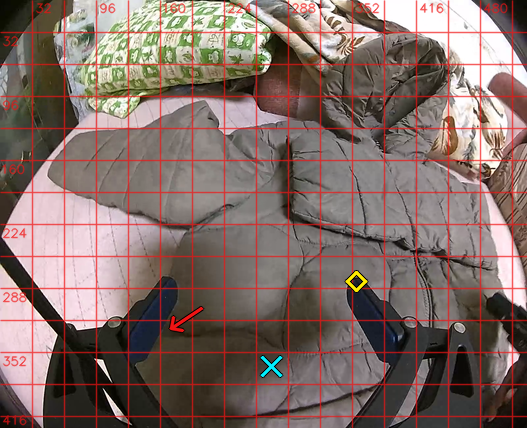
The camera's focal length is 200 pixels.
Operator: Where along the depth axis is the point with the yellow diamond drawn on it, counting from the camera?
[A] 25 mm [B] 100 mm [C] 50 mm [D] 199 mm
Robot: [B]
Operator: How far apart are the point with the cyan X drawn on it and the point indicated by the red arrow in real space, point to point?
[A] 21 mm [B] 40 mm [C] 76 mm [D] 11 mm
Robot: [C]
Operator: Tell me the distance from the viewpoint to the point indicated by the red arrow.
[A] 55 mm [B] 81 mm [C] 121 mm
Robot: [C]
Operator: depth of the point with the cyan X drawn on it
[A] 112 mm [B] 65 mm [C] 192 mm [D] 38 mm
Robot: [A]
